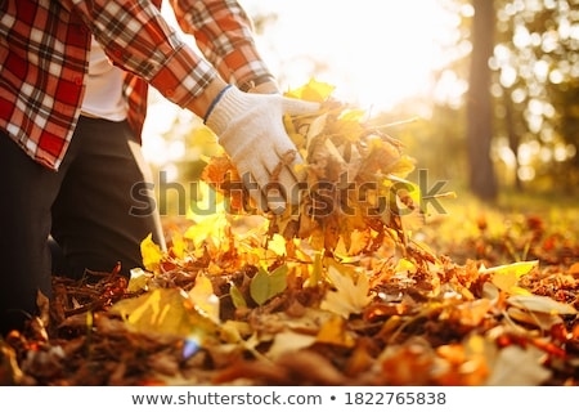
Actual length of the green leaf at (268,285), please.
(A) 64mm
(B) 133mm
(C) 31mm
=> (A)
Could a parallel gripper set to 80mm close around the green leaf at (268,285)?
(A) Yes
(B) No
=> (A)
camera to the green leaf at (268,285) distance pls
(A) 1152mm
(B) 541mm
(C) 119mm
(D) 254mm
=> (A)
